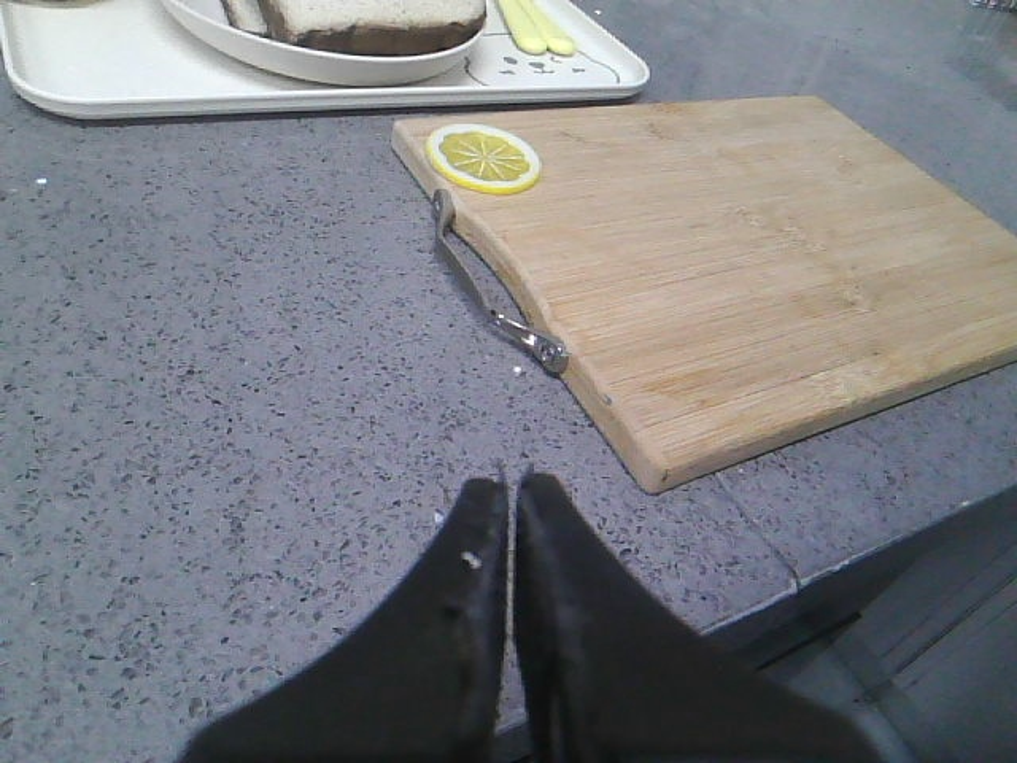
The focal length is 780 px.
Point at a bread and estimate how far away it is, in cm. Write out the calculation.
Pixel: (366, 27)
Edge pixels: (269, 27), (480, 27)
Apparent size = 480 - 269 = 211 px
Real size ≈ 12.4 cm
Distance from the camera = focal length * real size / apparent size = 780 * 12.4 / 211 = 45.8 cm
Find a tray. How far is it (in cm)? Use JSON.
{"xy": [100, 59], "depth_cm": 40.8}
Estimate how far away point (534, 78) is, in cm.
51.3
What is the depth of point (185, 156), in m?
0.369
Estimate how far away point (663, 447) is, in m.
0.275
